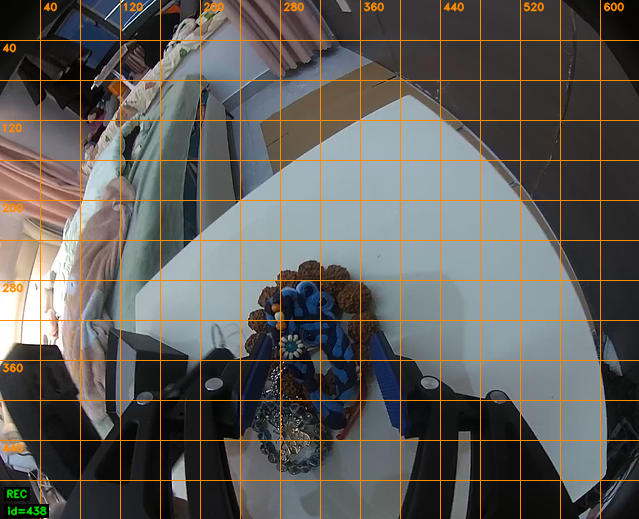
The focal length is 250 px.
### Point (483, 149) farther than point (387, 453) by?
About 437 mm

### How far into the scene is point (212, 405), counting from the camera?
About 64 mm

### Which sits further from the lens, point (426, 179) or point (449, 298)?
Point (426, 179)

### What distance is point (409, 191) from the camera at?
About 157 mm

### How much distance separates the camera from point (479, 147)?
About 564 mm

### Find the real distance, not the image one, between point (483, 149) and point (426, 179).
About 665 mm

